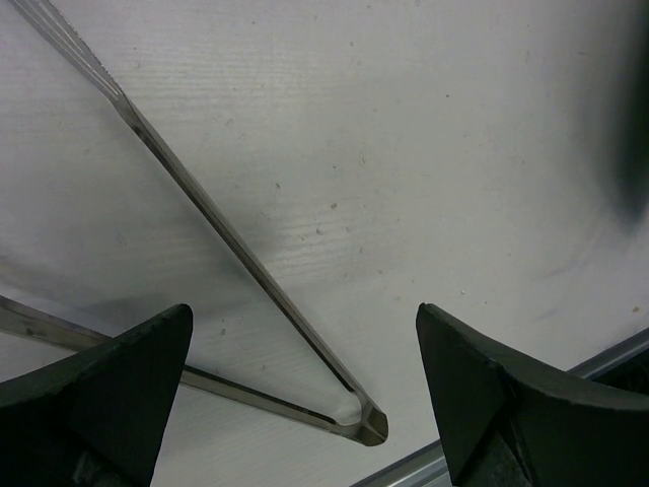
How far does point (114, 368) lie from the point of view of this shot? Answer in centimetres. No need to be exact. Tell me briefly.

Point (114, 368) has a depth from the camera of 9 cm.

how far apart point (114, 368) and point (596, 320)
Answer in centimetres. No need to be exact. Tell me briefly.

distance from point (114, 368) to point (596, 320) is roughly 42 cm

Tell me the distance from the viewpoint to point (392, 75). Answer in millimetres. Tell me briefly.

Point (392, 75) has a depth from the camera of 210 mm.

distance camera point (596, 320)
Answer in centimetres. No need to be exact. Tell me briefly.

The distance from the camera to point (596, 320) is 38 cm.

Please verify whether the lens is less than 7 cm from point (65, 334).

No

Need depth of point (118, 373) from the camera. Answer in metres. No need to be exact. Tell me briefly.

The distance from the camera to point (118, 373) is 0.09 m.

